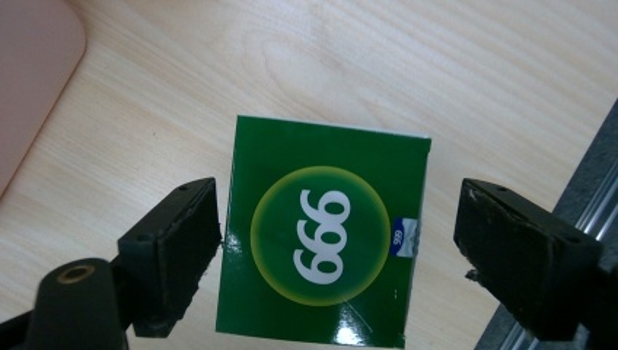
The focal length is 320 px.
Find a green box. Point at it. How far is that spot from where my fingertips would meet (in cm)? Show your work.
Where the fingertips would meet: pixel (333, 193), depth ~ 11.2 cm
Green box: pixel (321, 245), depth ~ 12.0 cm
Ahead = object depth - fingertip depth = 12.0 - 11.2 = 0.8 cm
Right of the fingertips ~ -0.4 cm
Down from the fingertips ~ 2.0 cm
Total distance = sqrt(ahead**2 + right**2 + down**2) = sqrt(0.8**2 + (-0.4)**2 + 2.0**2) = 2.2 cm
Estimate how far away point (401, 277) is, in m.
0.122
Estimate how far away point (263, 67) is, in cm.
19.2
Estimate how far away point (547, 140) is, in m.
0.202
